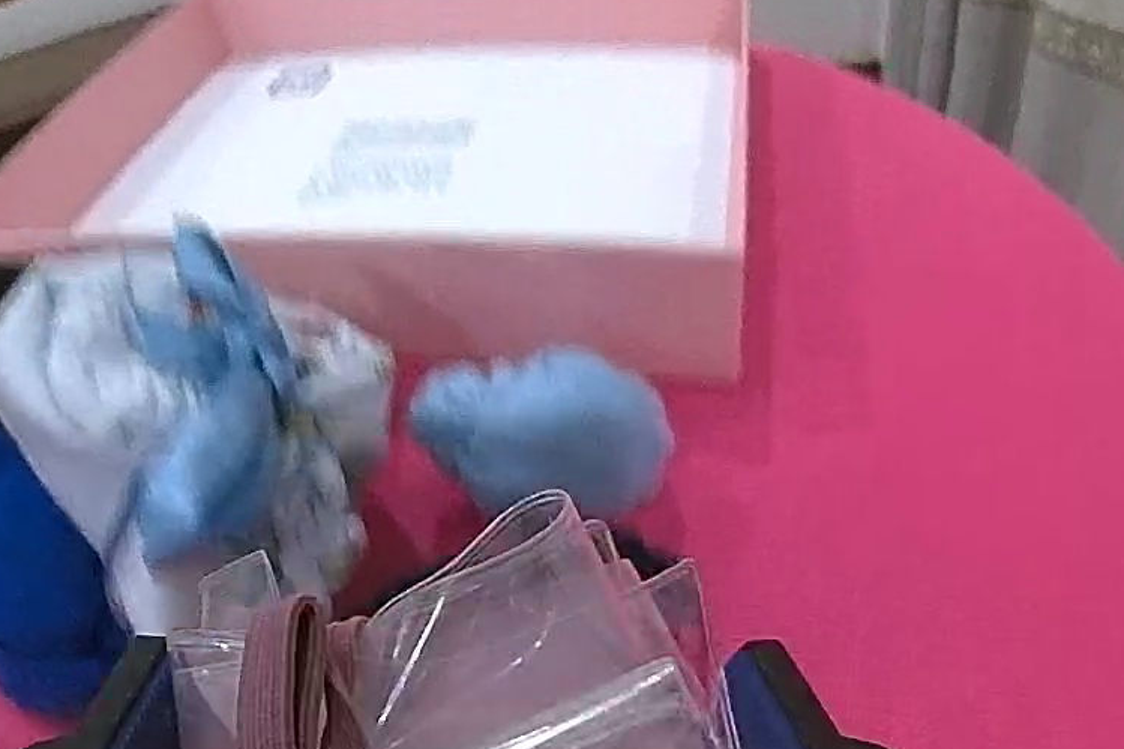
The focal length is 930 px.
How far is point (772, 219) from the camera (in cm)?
30.5
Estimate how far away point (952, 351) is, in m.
0.248
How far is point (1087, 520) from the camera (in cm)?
19.9
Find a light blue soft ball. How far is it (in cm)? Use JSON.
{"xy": [574, 422], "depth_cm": 20.4}
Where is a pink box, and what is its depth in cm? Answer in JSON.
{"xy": [447, 152], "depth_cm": 36.1}
